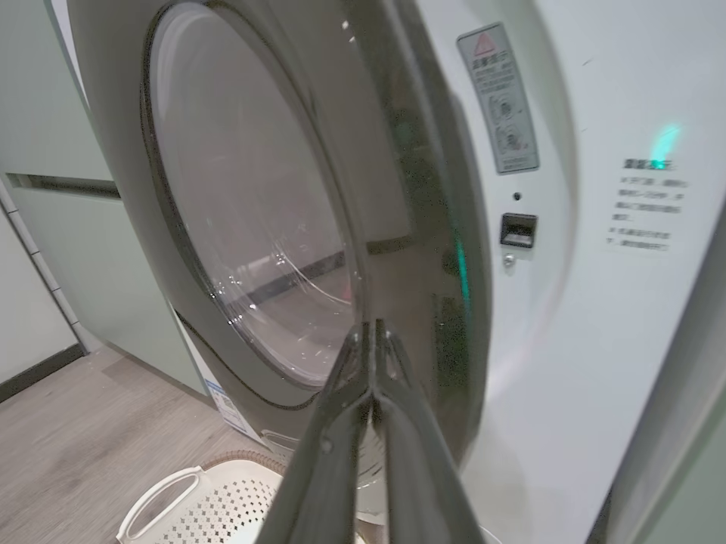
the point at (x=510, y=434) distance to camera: 30.1 centimeters.
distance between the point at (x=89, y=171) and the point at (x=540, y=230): 59.0 centimeters.
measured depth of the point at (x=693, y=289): 18.5 centimeters.
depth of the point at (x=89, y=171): 52.0 centimeters.
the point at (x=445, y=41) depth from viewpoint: 20.9 centimeters.
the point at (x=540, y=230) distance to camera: 22.9 centimeters.
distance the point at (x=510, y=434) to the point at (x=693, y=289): 17.9 centimeters.
